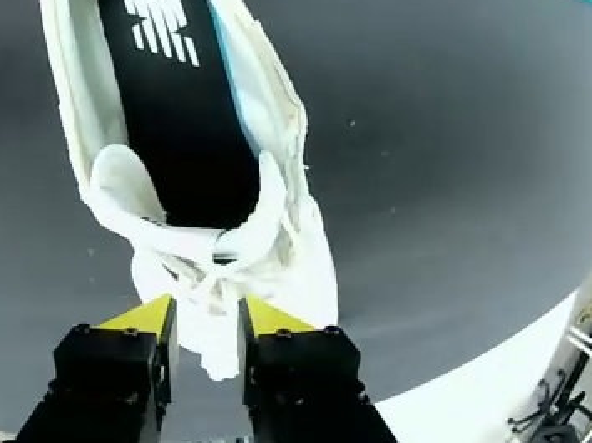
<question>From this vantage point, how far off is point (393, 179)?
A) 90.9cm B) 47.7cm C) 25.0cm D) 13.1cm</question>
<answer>C</answer>
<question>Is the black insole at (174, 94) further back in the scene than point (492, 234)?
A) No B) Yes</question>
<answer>A</answer>
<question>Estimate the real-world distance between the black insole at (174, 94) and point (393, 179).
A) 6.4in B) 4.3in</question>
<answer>A</answer>
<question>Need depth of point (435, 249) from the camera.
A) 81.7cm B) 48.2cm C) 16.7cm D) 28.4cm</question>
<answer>D</answer>
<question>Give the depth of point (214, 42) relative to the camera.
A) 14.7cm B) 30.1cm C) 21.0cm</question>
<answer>A</answer>
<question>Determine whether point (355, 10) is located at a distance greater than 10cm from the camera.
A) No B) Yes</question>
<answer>B</answer>
